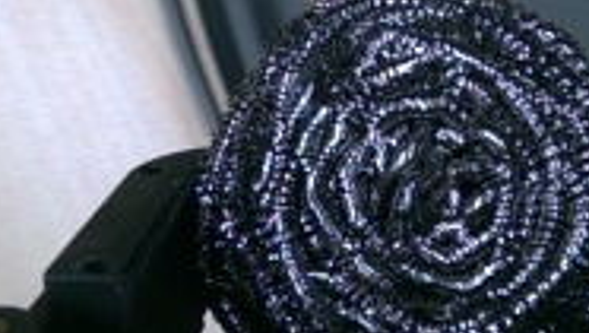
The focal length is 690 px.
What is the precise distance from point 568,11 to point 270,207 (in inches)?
4.71

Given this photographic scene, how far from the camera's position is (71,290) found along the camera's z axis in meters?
0.07

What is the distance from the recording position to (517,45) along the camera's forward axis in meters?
0.08

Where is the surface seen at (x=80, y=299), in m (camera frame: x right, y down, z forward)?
(-0.021, 0.013, 0.068)

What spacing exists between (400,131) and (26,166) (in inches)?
5.44

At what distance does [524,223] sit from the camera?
74 millimetres

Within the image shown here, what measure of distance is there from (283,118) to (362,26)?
0.046 feet

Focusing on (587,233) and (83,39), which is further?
(83,39)

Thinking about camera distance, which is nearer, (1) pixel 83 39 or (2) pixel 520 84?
(2) pixel 520 84

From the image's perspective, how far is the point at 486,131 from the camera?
0.246 ft

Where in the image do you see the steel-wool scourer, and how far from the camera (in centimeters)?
(425, 201), 7.5 centimeters

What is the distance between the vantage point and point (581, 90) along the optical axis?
0.250ft

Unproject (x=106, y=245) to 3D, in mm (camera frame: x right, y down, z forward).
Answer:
(-20, 8, 74)

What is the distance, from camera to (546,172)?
0.07m

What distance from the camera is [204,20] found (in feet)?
0.58

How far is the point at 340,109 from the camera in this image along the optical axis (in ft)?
0.26

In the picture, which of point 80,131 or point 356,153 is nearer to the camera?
point 356,153
